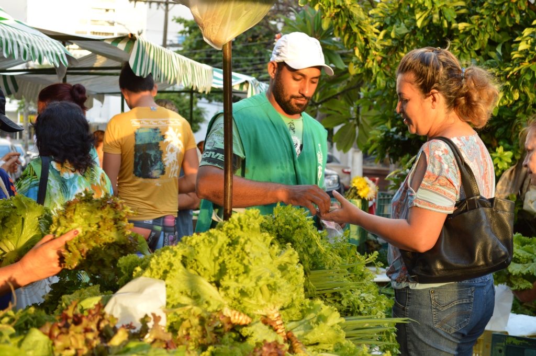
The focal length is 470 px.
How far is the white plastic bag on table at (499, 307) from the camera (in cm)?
363.7
